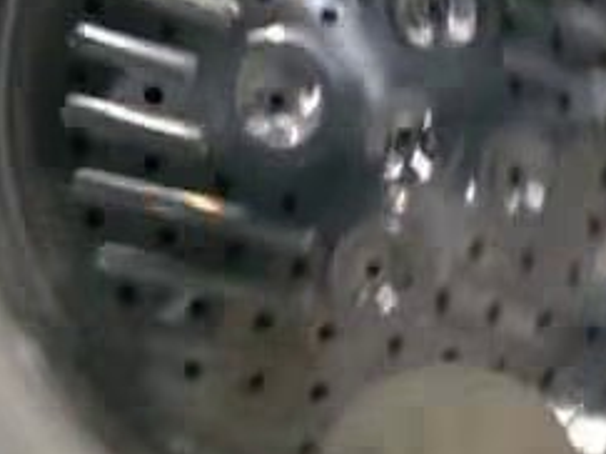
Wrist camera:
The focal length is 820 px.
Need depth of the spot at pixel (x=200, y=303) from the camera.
0.308 meters

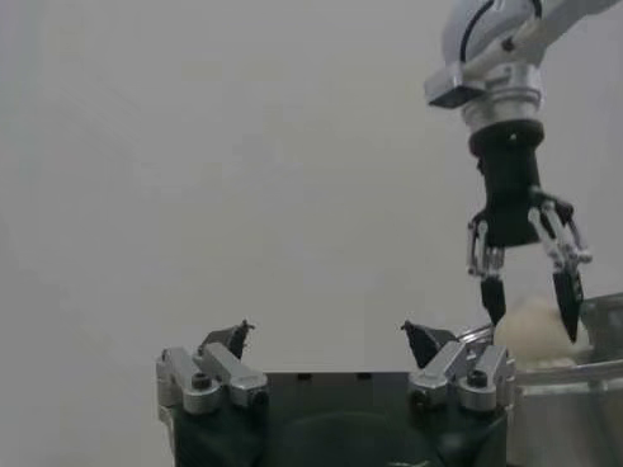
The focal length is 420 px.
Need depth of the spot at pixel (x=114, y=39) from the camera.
0.617 meters

